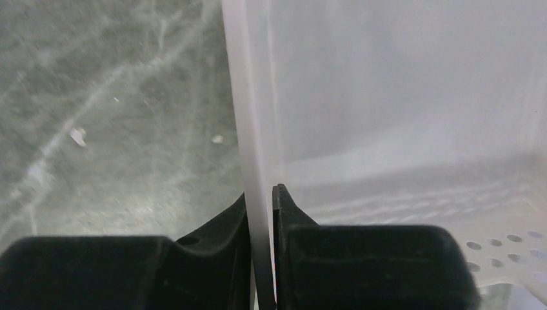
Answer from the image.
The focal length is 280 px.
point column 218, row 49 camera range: 15.5 cm
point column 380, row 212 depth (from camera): 21.2 cm
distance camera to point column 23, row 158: 15.3 cm
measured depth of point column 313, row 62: 16.7 cm
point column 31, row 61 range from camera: 13.8 cm
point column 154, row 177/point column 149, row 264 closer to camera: point column 149, row 264
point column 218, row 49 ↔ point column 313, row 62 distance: 5.6 cm
